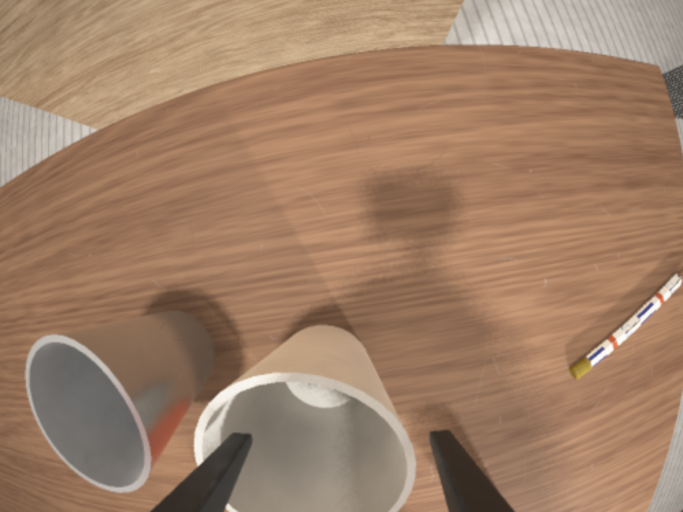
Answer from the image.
Prompt: How far away does the pencil near x=627, y=326 sit from the point where this was shot? In millimeters, please.
Response: 180 mm

Prompt: Camera distance of the cup near x=314, y=441? In millimeters, please.
Response: 164 mm

Prompt: what's the real distance the cup near x=314, y=441 to the pencil near x=627, y=326
In millimeters, please.
Response: 222 mm

